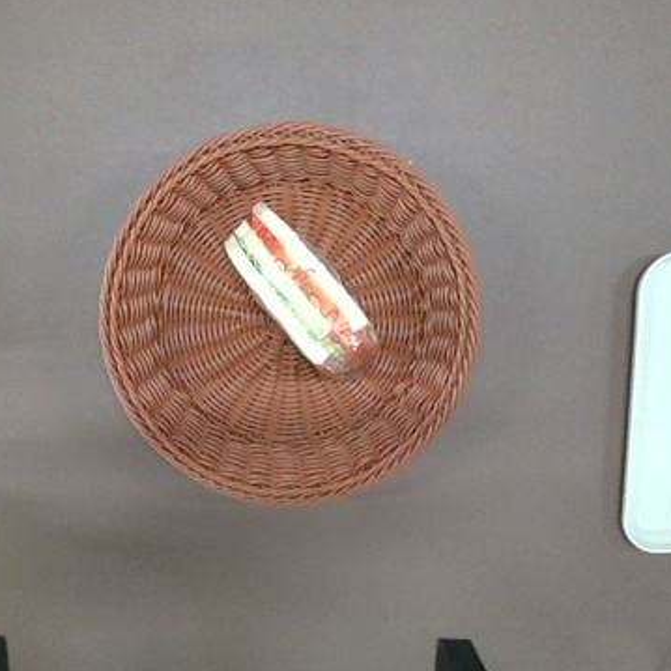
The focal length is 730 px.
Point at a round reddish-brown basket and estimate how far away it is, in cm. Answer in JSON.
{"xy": [184, 397], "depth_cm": 61.1}
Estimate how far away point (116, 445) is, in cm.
63.7
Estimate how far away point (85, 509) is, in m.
0.650
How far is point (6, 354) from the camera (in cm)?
62.0
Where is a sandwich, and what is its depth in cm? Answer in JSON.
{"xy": [299, 292], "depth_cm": 50.3}
